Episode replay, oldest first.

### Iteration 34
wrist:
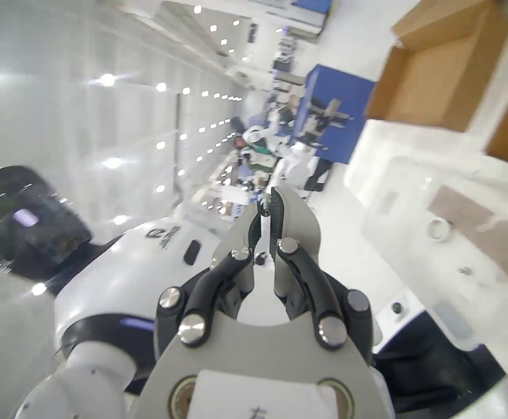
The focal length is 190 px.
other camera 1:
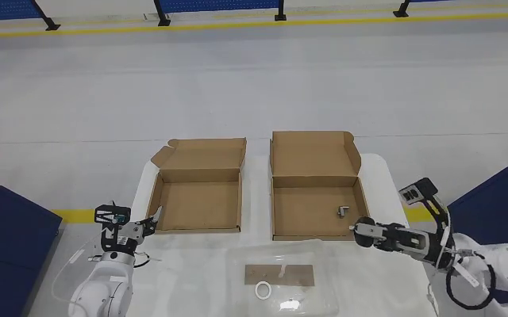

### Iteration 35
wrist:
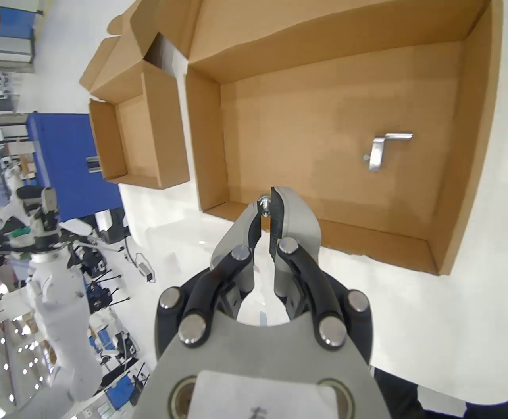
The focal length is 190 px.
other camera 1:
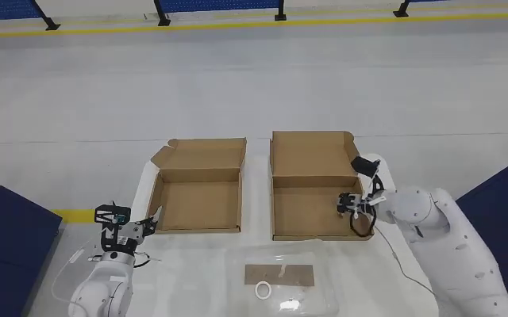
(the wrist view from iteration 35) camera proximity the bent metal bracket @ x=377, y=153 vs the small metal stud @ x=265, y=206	the small metal stud
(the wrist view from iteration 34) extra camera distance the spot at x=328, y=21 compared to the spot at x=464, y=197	4.29 m
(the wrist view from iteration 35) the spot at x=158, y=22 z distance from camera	0.21 m
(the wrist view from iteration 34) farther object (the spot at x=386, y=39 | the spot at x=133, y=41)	the spot at x=133, y=41
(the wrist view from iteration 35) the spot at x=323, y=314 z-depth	0.06 m
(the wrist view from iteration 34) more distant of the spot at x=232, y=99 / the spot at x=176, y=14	the spot at x=232, y=99
